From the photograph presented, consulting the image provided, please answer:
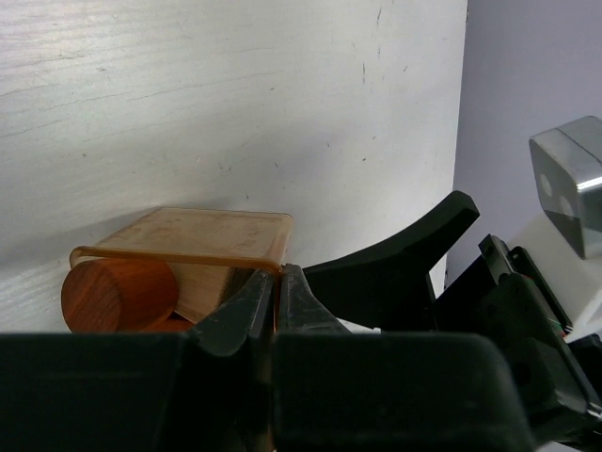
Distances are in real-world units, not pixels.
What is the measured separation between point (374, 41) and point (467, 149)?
28.2 centimetres

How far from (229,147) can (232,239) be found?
87 millimetres

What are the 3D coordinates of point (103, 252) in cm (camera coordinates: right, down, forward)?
(-7.3, 0.9, 14.1)

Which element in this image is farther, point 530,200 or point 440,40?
point 530,200

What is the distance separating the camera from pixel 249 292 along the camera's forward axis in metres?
0.107

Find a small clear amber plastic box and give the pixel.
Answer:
[216, 231]

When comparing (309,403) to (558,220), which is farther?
(558,220)

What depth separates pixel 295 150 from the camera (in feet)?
0.841

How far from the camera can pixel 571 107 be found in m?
0.412

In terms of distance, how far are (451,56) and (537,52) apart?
11.2 cm

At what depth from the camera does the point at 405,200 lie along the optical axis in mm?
393

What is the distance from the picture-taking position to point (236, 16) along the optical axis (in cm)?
19.7

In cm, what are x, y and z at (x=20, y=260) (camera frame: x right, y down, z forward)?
(-11.7, 1.3, 15.6)

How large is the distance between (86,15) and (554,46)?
1.507 feet

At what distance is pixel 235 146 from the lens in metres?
0.220

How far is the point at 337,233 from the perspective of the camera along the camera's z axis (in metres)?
0.318

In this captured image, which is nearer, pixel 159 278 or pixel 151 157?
pixel 159 278

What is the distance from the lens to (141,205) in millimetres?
188
